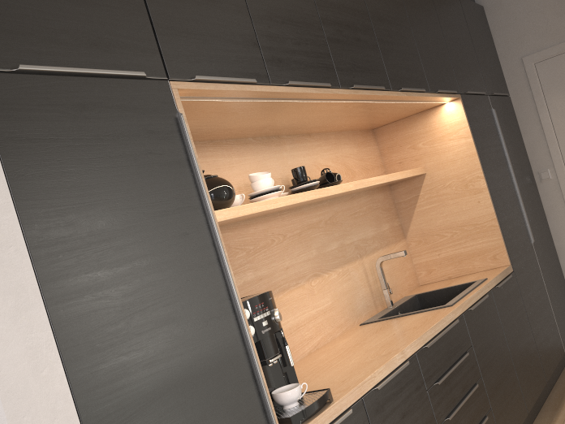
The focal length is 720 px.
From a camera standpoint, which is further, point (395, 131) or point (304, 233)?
point (395, 131)

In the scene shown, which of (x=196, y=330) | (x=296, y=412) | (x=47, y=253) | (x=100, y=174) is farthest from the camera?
(x=296, y=412)

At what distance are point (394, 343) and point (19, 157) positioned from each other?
5.94 feet

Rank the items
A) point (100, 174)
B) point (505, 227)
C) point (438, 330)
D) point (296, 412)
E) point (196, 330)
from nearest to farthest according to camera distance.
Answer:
point (100, 174), point (196, 330), point (296, 412), point (438, 330), point (505, 227)

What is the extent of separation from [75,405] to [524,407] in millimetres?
2885

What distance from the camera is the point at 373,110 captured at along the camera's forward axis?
3617 millimetres

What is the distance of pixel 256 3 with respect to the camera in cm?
251

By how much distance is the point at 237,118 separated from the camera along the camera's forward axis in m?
2.76

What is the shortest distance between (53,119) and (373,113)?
2.35m

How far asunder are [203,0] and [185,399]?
3.97 feet

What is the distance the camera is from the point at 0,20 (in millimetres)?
1580

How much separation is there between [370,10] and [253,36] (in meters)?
1.12

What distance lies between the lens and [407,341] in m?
2.86

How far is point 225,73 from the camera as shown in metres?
2.23

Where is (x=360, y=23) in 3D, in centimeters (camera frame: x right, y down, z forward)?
(35, -84, 323)

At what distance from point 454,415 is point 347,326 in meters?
0.82

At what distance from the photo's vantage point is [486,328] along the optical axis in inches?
140

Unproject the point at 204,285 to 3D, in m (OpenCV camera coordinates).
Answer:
(-0.20, 0.19, 1.89)

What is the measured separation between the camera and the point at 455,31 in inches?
176

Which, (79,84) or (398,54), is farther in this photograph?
(398,54)

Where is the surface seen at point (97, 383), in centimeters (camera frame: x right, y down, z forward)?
(-39, 36, 153)

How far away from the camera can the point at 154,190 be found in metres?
1.83

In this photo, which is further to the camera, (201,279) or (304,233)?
(304,233)
